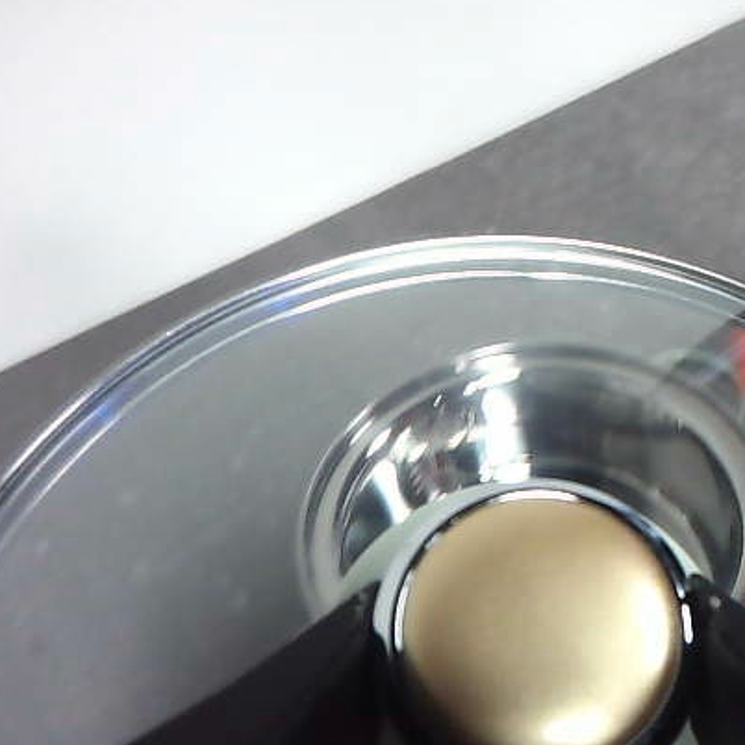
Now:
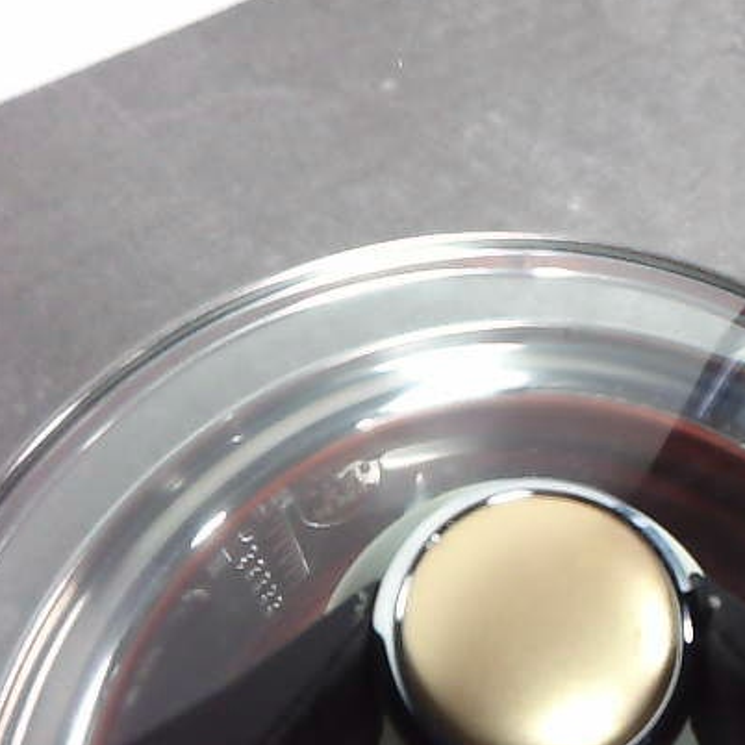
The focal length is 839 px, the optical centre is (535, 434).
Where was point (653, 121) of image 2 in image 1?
[662, 243]
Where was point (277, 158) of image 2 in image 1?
hidden
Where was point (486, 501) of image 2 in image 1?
moved
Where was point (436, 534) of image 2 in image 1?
moved
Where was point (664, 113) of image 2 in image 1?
[671, 238]
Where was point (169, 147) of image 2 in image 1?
hidden
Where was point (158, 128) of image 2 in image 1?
hidden
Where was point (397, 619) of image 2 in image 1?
moved
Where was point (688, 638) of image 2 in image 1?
moved
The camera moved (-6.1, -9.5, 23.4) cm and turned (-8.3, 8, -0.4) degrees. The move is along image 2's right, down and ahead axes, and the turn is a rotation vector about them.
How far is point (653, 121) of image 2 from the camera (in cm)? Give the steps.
In image 1: (662, 243)
Lens distortion: small
With the camera's turn undone = (662, 243) rotated by (8.3, -8, 0.4) degrees = (549, 113)
Shift in x = 549 - 653 = -104 px
Pixels from centre = 549 - 535 = 14 px
Depth = (focal length * move right - pixels from centre * move ahead) / shift = (839 * (-6.1) - 14 * 23.4) / (-104) = (-5117.9 - 327.6) / (-104) = -5445.5 / (-104) = 52.4 cm
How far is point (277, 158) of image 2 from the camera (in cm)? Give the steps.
In image 1: hidden, so can't triangulate
Depth ~ 48.2 cm
